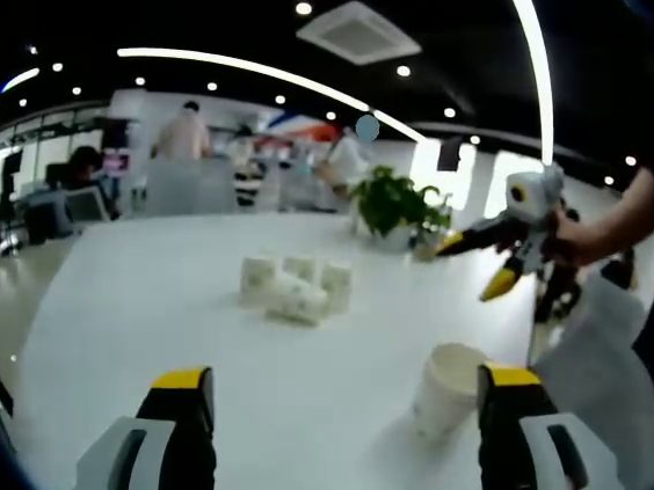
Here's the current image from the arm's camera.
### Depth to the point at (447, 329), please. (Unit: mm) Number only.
404

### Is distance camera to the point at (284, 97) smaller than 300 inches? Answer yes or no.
Yes

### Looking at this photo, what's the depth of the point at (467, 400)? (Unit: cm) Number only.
14.1

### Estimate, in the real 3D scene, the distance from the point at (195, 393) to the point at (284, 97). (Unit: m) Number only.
5.771

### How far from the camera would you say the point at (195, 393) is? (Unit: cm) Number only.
7.3

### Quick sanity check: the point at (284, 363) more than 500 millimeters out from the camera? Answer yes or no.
No

